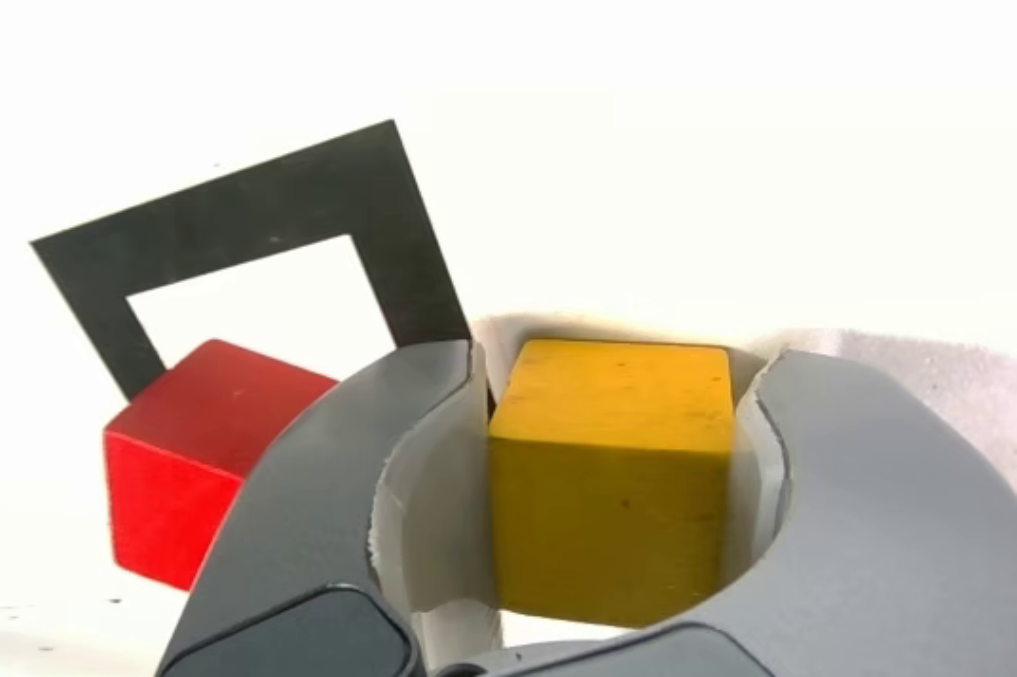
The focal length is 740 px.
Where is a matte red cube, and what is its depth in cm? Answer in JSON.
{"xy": [183, 448], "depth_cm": 14.2}
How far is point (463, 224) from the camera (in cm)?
14.5
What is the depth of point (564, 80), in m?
0.127
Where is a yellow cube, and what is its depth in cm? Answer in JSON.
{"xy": [610, 433], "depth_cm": 11.6}
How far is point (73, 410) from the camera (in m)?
0.198
